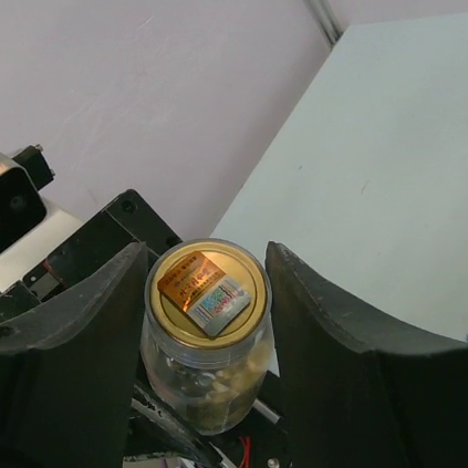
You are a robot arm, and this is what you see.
[request] How close are the fingertips to the jar @ [207, 374], distance-wise?
[reply] 39 millimetres
[request] Relative to the gripper, how far over to the left or right is the round gold cap @ [237, 262]?
[reply] 11 millimetres to the right
[request] If I'm looking through this camera, how far away is the round gold cap @ [237, 262]?
[reply] 141 millimetres
